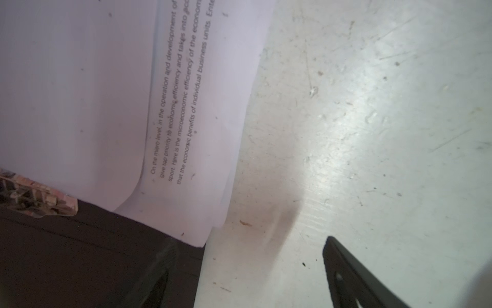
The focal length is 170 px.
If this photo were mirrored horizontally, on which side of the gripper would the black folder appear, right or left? right
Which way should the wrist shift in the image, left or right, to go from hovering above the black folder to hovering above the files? right
